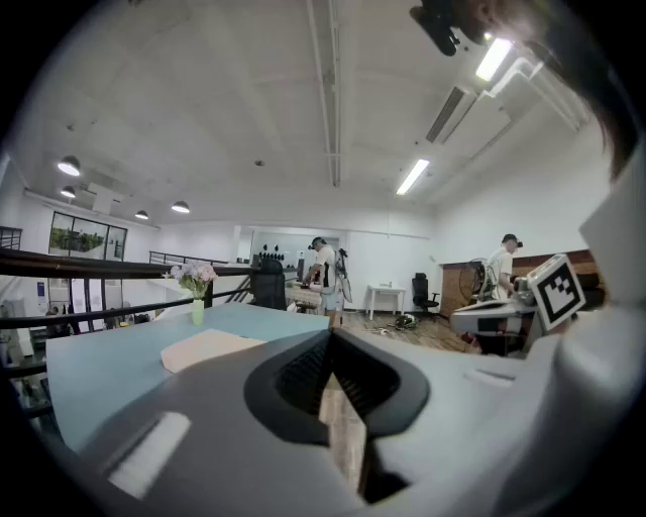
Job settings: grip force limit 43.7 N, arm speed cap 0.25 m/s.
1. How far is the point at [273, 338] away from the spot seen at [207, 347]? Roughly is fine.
30 cm
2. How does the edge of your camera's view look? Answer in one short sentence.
The corners are dark, with a rounded wide-angle vignette around the view.
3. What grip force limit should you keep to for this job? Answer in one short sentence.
The grip force limit is 43.7 N.
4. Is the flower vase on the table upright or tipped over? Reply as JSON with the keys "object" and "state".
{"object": "flower vase", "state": "upright"}
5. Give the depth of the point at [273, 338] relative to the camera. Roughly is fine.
61 cm
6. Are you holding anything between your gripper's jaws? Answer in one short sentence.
No, nothing appears to be held between the jaws.
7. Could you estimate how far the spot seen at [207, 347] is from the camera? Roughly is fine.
35 cm
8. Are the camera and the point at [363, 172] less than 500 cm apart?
yes
